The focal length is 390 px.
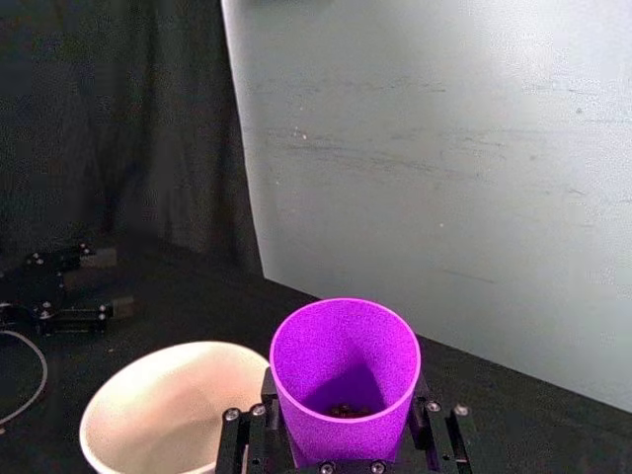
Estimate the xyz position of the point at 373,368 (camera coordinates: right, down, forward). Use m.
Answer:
(0.024, 0.055, 0.161)

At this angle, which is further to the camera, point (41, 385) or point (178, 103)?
point (178, 103)

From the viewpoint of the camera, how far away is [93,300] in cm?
57.6

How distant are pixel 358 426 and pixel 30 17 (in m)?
0.860

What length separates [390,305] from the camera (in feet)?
2.797

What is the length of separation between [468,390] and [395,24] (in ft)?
1.951

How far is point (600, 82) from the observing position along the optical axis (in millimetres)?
527

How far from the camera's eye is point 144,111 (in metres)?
0.819

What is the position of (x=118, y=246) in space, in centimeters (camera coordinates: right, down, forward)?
(-38.1, 1.7, 75.0)

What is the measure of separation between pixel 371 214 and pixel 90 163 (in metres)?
0.584

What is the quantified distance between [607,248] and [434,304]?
30.9 cm

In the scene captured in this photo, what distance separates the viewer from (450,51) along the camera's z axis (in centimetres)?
62.9

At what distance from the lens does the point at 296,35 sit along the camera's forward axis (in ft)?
2.606

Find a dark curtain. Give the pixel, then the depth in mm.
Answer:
(119,129), 801 mm

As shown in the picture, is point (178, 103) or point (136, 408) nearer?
point (136, 408)

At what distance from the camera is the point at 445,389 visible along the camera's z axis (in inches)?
15.26

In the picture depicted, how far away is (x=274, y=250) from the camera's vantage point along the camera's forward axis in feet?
3.372

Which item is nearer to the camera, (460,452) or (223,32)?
(460,452)
